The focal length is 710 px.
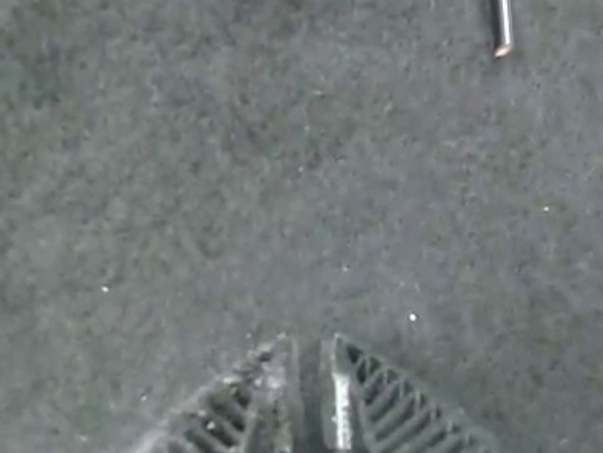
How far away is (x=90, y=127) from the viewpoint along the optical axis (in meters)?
0.14

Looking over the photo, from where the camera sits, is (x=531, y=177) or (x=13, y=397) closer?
(x=13, y=397)

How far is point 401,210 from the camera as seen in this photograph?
0.15 meters

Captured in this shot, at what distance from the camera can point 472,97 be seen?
15.3 cm

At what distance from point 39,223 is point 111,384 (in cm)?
3.2

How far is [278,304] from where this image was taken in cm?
14.0

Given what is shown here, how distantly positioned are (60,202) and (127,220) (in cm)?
1.2

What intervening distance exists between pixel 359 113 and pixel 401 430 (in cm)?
6.9

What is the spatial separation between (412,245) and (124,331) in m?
0.06

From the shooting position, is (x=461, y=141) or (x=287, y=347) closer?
(x=287, y=347)

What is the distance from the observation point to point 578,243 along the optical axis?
0.511 feet

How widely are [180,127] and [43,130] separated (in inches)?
0.95

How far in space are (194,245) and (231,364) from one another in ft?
0.08

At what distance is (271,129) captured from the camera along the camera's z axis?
0.14 metres

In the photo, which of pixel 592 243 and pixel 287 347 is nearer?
pixel 287 347

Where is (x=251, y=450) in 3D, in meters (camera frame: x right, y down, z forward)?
(-0.007, 0.031, 0.099)

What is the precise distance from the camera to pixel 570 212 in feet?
0.51

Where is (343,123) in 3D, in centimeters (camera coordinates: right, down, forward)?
(0.9, -2.1, 14.6)

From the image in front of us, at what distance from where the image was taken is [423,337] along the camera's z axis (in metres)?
0.15

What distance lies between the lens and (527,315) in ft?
0.50

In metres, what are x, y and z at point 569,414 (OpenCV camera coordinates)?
(0.059, 0.042, 0.152)
